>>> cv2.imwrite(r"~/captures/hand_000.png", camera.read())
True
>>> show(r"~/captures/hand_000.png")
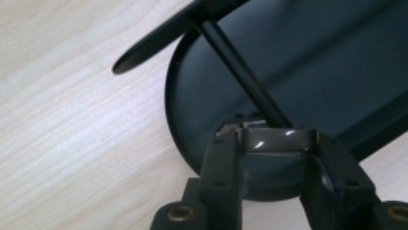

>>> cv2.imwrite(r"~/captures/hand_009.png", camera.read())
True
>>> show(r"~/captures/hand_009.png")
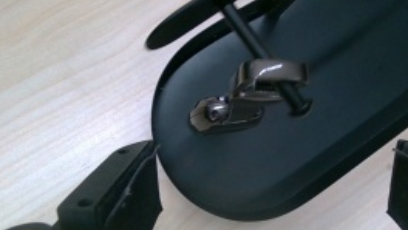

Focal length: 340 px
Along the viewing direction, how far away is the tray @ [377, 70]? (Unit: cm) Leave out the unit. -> 29.4
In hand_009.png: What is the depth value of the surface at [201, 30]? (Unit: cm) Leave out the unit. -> 27.5
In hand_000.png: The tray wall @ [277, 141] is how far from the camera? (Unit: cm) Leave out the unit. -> 10.6
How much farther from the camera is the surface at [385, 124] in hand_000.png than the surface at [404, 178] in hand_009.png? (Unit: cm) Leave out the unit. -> 17.6
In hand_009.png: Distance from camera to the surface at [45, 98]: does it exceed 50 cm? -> No
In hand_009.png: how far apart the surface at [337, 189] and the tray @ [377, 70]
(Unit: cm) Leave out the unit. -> 11.5
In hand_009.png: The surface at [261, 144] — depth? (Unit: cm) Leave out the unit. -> 27.9
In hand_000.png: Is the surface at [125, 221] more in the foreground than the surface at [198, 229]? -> No
